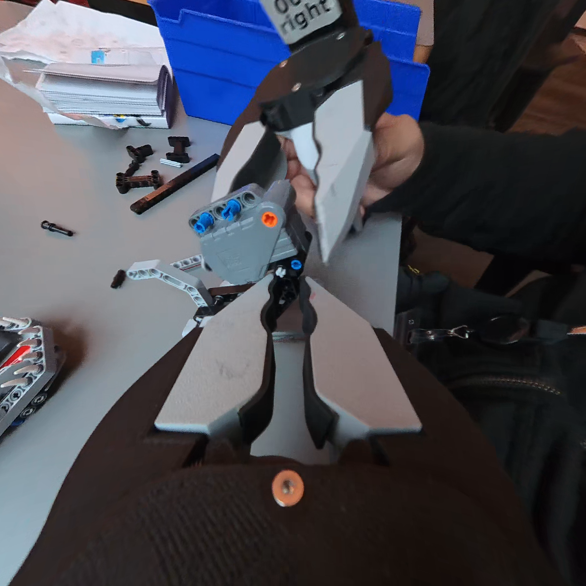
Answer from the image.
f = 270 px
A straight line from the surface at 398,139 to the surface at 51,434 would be 29.0 cm long.
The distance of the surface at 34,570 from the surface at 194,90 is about 41.2 cm.
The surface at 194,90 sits 32.7 cm from the camera.
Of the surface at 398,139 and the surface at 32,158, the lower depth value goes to the surface at 398,139.
